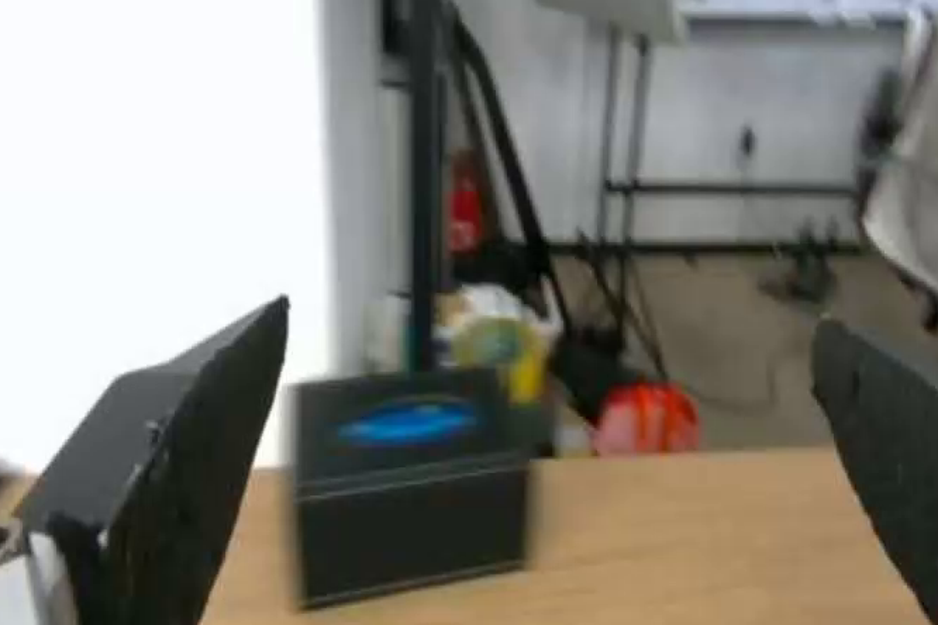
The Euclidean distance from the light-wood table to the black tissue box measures 25.9 centimeters.
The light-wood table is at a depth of 58.3 centimeters.
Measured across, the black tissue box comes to 19.3 centimeters.
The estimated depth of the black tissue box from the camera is 55.1 centimeters.
